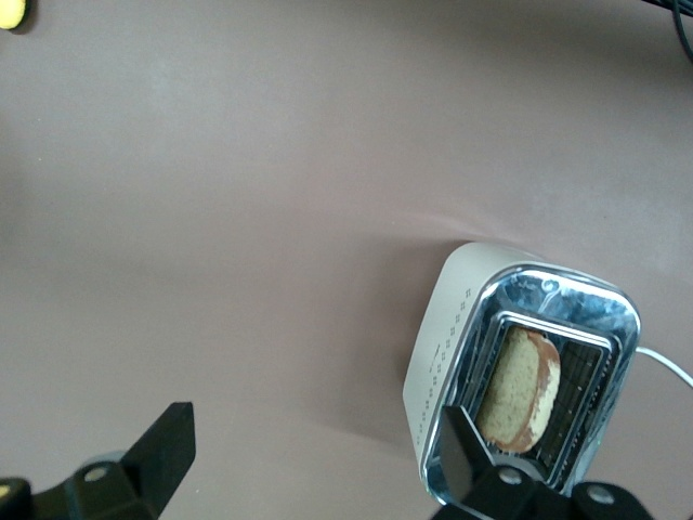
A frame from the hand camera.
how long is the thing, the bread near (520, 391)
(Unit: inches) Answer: 4.0
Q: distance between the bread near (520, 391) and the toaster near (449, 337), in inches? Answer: 3.1
